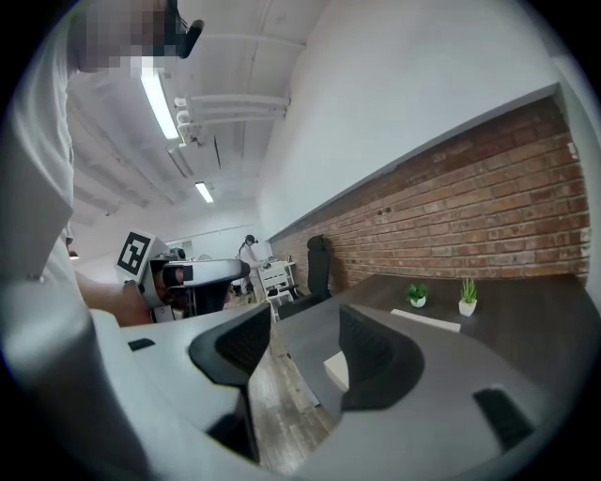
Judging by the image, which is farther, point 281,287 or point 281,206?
point 281,206

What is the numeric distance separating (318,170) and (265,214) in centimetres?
279.5

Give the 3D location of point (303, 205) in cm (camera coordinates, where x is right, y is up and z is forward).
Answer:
(-2.1, 34.7, 161.8)

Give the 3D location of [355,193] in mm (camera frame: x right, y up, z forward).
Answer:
(397, 335, 1067)

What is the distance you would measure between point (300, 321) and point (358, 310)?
69.0cm

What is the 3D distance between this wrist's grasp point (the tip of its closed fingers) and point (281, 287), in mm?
2040

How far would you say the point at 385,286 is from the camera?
0.766 m

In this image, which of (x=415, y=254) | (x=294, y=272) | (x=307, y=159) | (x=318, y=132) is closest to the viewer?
(x=415, y=254)

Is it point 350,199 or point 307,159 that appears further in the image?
point 307,159

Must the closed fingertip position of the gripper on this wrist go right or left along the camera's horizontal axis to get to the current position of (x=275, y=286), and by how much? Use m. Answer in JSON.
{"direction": "left", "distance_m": 0.432}

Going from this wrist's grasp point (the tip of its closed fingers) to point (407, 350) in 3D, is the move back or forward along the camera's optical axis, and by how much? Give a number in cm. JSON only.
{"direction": "back", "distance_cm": 6.7}

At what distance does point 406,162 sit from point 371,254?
68.6cm

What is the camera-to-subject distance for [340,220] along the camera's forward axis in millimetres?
1305

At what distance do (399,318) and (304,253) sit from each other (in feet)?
7.213

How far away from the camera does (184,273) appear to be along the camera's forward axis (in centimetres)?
13.8

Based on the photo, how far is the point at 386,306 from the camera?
1.841ft

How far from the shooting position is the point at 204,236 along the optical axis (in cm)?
387.6

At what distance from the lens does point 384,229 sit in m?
0.901

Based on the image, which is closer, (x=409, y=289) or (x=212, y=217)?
(x=409, y=289)

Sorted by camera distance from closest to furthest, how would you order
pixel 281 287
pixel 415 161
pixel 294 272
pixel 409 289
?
pixel 409 289 < pixel 415 161 < pixel 281 287 < pixel 294 272

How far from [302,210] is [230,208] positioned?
364.4 centimetres

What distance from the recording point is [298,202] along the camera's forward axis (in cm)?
173.0

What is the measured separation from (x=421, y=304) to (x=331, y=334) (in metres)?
0.392

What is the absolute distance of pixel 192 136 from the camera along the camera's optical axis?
1.375 metres

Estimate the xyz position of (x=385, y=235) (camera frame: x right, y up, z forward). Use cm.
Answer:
(55.3, -0.2, 90.2)

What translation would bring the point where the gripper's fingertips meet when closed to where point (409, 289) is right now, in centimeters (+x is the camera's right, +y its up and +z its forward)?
(45.4, -18.2, 39.6)

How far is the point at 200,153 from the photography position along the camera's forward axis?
1.784 metres
